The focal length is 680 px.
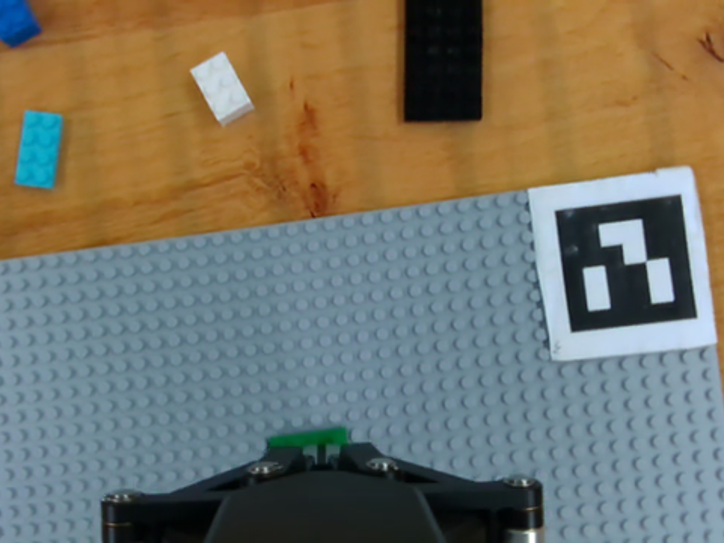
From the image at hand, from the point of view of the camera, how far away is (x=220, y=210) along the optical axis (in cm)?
28.4

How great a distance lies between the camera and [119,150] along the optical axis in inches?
11.26

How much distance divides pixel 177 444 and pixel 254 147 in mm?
128

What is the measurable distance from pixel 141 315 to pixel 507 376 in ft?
0.500

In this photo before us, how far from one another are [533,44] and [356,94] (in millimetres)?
74

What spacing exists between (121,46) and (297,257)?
11.8 cm

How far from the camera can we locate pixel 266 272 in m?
0.280

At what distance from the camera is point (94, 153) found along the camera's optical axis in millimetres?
286

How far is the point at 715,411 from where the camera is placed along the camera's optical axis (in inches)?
10.80

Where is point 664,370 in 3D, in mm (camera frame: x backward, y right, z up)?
(-275, 119, -39)

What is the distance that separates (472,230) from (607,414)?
3.54 inches

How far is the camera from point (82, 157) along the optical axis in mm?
286

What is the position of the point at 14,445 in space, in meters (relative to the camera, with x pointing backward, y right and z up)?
(-0.280, -0.146, -0.073)

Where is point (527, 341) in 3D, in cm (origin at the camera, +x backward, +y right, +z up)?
(-27.7, 6.6, -2.8)

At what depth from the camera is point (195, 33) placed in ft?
0.943

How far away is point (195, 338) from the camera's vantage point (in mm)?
279

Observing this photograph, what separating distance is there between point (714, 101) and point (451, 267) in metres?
0.123

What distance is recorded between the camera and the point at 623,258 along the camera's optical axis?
0.277m
